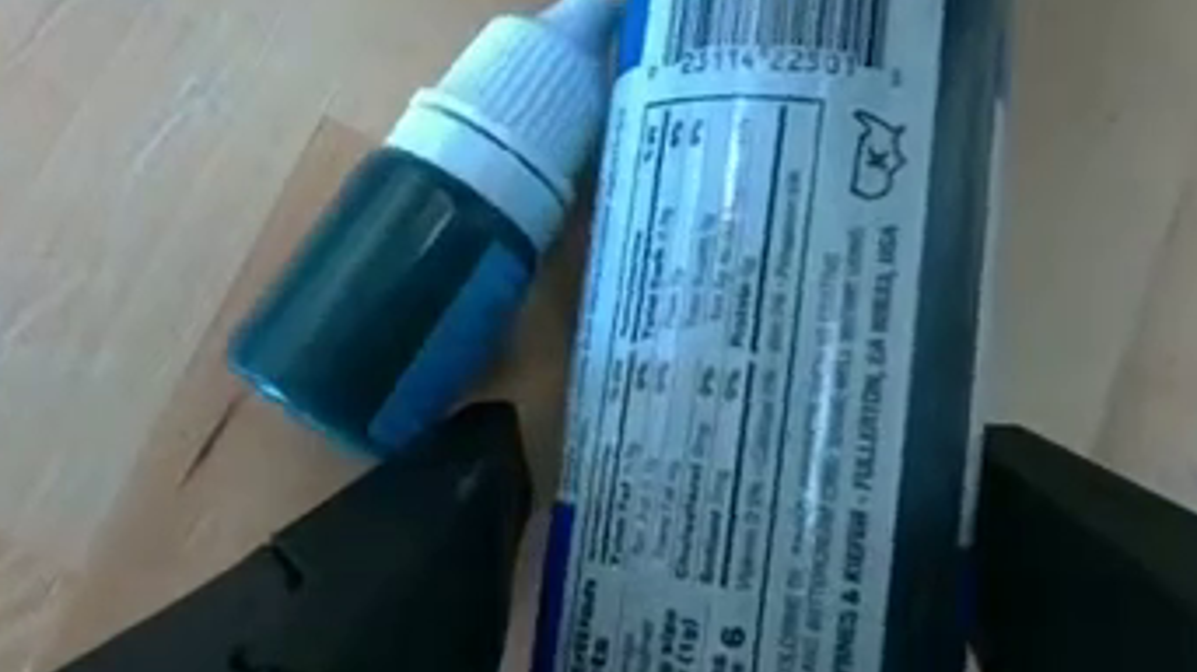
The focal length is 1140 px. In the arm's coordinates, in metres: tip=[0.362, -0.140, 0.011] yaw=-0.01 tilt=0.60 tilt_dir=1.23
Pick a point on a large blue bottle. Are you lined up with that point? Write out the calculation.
Large blue bottle: at (747, 638)
Going straight down, the gripper lands at: (734, 457)
Gap right in the image ≈ -0.009 m
Gap up in the image ≈ -0.013 m
Image right, in the arm's axes = (cos(yaw), sin(yaw)) = (cos(-0.01), sin(-0.01)) = (1.000, -0.010)
Image up, in the arm's axes = (-sin(yaw), cos(yaw)) = (0.010, 1.000)
Move = gap right × image right + gap up × image up = -0.009 × (1.000, -0.010) + (-0.013) × (0.010, 1.000) = (-0.009, -0.013) m
Target = tip + move = (0.362, -0.140) + (-0.009, -0.013) = (0.353, -0.153) m
Length of the move = √((-0.009)² + (-0.013)²) = 0.016 m
Lined up (within 0.02 m)? 0.016 < 0.02, so yes
